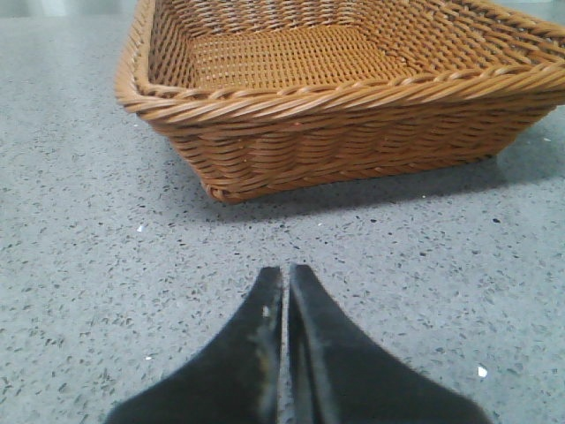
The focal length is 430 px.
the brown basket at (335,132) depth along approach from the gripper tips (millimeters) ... 89
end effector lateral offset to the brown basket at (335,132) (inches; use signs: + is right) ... 1.0
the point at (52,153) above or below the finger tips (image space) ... above
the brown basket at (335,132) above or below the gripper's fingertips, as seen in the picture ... above
